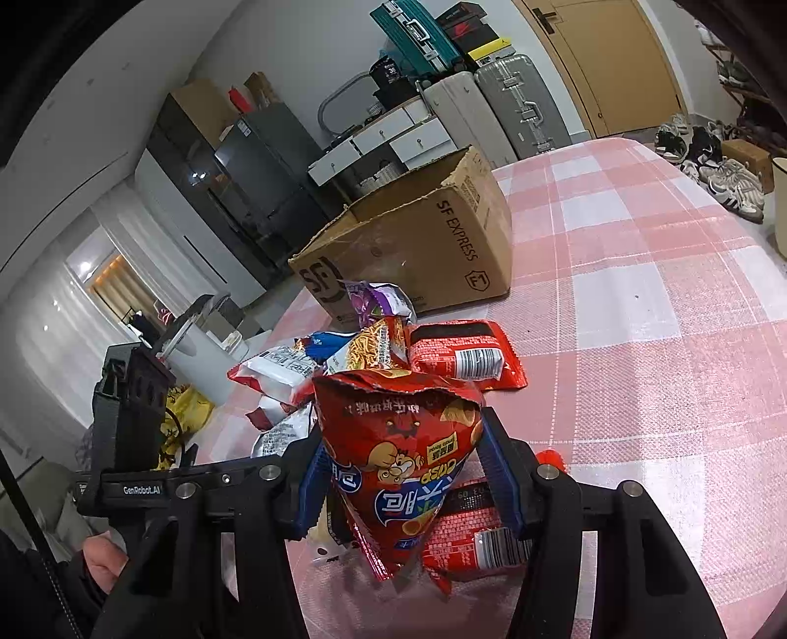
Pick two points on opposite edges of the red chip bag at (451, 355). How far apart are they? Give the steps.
Physical span ≈ 7.4 cm
Opposite edges: (408, 357), (515, 353)
Apparent span = √((515 - 408)² + (357 - 353)²) = 107 px
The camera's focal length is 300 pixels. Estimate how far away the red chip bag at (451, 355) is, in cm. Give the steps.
Distance from the camera = focal length × physical span / apparent span = 300 × 7.4 / 107 = 20.7 cm
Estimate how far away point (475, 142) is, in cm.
157.0
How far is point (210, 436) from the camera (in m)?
0.421
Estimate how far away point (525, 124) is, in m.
1.366
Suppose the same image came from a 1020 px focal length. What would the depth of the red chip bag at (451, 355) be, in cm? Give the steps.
Distance from the camera = focal length × physical span / apparent span = 1020 × 7.4 / 107 = 70.5 cm
